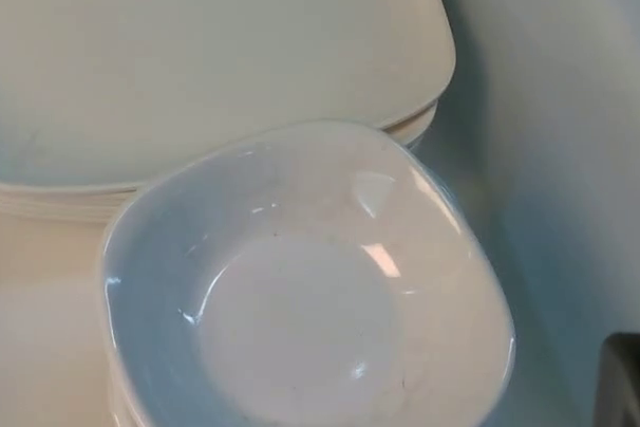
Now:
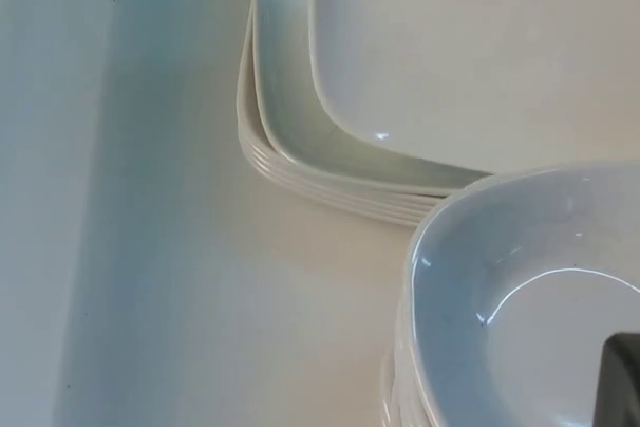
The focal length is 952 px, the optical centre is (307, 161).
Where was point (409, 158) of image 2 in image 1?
[110, 156]
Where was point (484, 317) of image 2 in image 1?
[191, 315]
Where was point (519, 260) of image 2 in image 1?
[217, 244]
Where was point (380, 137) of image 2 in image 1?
[77, 141]
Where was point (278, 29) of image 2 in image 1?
out of view
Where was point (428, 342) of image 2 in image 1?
[129, 352]
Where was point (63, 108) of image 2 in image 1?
out of view
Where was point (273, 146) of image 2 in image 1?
out of view
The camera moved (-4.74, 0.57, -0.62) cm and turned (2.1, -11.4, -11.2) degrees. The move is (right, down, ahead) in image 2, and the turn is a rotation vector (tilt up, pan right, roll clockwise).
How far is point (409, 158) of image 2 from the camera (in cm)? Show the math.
Same point in image 1: (110, 156)
Lens distortion: small
With the camera's turn undone = (110, 156) rotated by (-2.1, 11.4, 11.2) degrees = (302, 171)
Parallax in x = 302 − 409 = -107 px
Pixels from centre = 302 − 307 = -5 px
Depth = (focal length × move right − pixels from centre × move ahead) ÷ parallax = (952 × (-4.74) − (-5) × (-0.62)) ÷ (-107) = (-4512.48 − 3.1) ÷ (-107) = -4515.58 ÷ (-107) = 42.2 cm
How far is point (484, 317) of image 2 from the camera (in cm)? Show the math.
Same point in image 1: (191, 315)
Lens distortion: small
With the camera's turn undone = (191, 315) rotated by (-2.1, 11.4, 11.2) degrees = (349, 343)
Parallax in x = 349 − 484 = -135 px
Pixels from centre = 349 − 307 = 42 px
Depth = (focal length × move right − pixels from centre × move ahead) ÷ parallax = (952 × (-4.74) − 42 × (-0.62)) ÷ (-135) = (-4512.48 − (-26.04)) ÷ (-135) = -4486.44 ÷ (-135) = 33.2 cm
